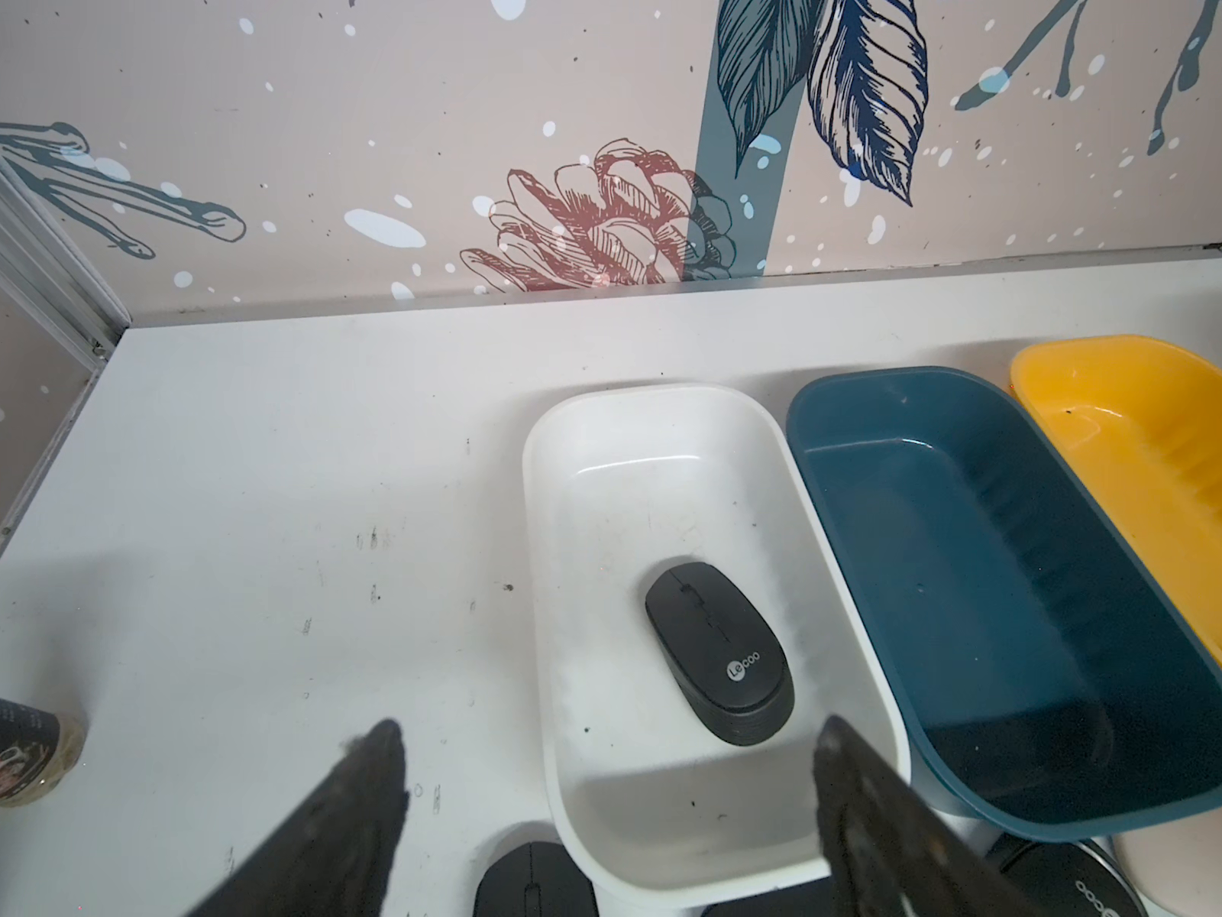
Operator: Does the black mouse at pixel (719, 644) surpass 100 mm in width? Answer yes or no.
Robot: No.
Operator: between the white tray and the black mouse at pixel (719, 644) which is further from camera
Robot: The white tray.
